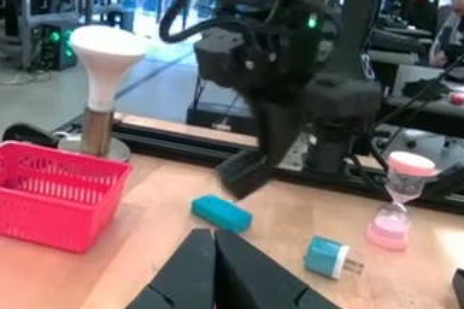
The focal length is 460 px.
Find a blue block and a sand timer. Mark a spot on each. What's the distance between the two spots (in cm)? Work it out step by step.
Blue block: at (213, 209), depth ≈ 50.5 cm
Sand timer: at (412, 167), depth ≈ 46.2 cm
Gap in the image plane ≈ 20.2 cm
Depth gap = 50.5 - 46.2 = 4.3 cm
Distance = √(gap in the image plane² + depth gap²) = √(20.2² + 4.3²) = 20.7 cm
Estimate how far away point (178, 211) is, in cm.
52.2
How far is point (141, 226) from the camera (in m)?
0.487
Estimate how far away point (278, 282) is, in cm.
7.7
